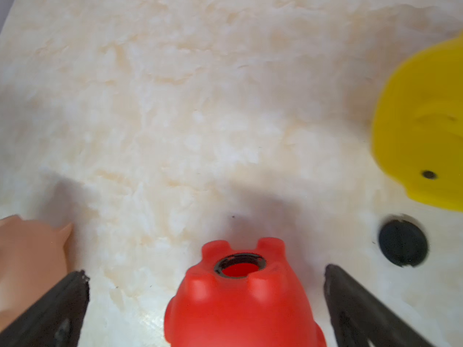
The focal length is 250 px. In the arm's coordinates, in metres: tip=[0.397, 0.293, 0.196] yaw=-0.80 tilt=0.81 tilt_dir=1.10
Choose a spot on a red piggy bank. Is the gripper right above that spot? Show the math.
Red piggy bank: at (239, 318)
Spot straight below the gripper: (253, 250)
Error right in the picture ≈ -0.003 m
Error up in the picture ≈ -0.035 m
Picture right, in the arm's axes = (cos(yaw), sin(yaw)) = (cos(-0.80), sin(-0.80)) = (0.697, -0.717)
Picture up, in the arm's axes = (-sin(yaw), cos(yaw)) = (0.717, 0.697)
Move = error right · picture right + error up · picture up = -0.003 · (0.697, -0.717) + (-0.035) · (0.717, 0.697) = (-0.027, -0.022) m
Target = tip + move = (0.397, 0.293) + (-0.027, -0.022) = (0.370, 0.271) m
Length of the move = √((-0.027)² + (-0.022)²) = 0.035 m
Lined up (within 0.02 m)? 0.035 ≥ 0.02, so no
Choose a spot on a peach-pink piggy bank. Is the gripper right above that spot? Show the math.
Peach-pink piggy bank: at (10, 265)
Spot straight below the gripper: (253, 250)
Error right in the picture ≈ -0.237 m
Error up in the picture ≈ -0.019 m
Picture right, in the arm's axes = (cos(yaw), sin(yaw)) = (cos(-0.80), sin(-0.80)) = (0.697, -0.717)
Picture up, in the arm's axes = (-sin(yaw), cos(yaw)) = (0.717, 0.697)
Move = error right · picture right + error up · picture up = -0.237 · (0.697, -0.717) + (-0.019) · (0.717, 0.697) = (-0.179, 0.157) m
Target = tip + move = (0.397, 0.293) + (-0.179, 0.157) = (0.218, 0.450) m
Length of the move = √((-0.179)² + 0.157²) = 0.238 m
Lined up (within 0.02 m)? 0.238 ≥ 0.02, so no
